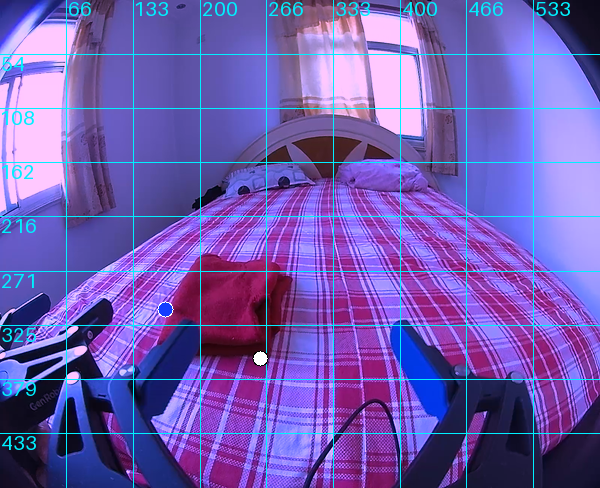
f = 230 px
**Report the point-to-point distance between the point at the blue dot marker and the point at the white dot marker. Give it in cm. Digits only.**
25

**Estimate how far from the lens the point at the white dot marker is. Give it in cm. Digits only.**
31

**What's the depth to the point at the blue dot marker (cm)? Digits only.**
42

